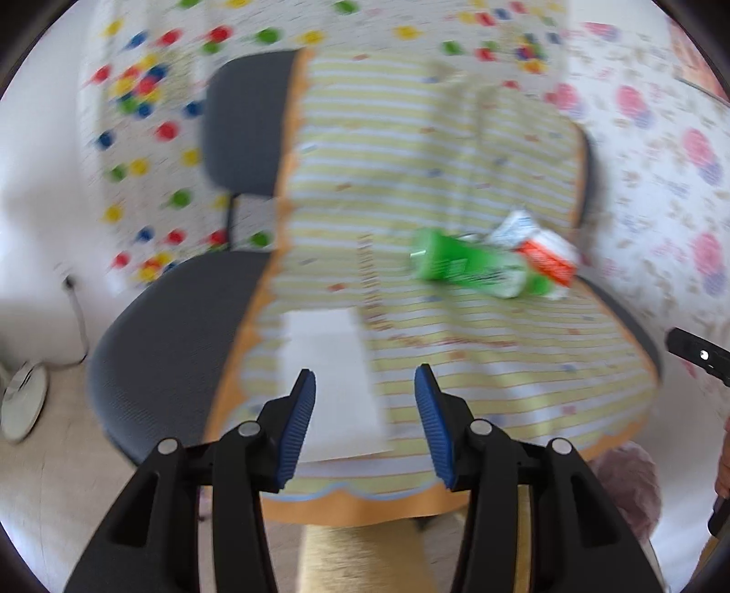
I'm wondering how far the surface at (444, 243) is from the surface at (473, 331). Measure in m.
I'd say 0.113 metres.

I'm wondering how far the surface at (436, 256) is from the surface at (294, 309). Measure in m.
I'd say 0.178 metres.

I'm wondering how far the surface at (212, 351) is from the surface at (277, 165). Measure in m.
I'd say 0.298 metres.

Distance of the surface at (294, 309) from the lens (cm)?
Close to 30.8 centimetres.

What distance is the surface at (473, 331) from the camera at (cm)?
Maybe 28.8 centimetres.

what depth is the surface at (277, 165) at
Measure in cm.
38.1 centimetres.

